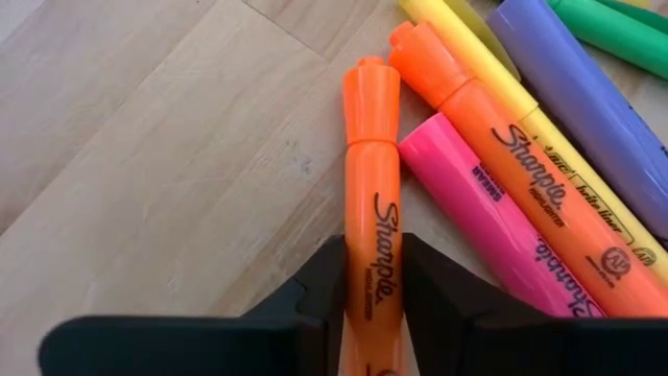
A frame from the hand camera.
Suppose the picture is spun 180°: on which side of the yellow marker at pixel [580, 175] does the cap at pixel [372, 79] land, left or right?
right
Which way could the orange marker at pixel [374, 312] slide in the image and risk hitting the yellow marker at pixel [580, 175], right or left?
right
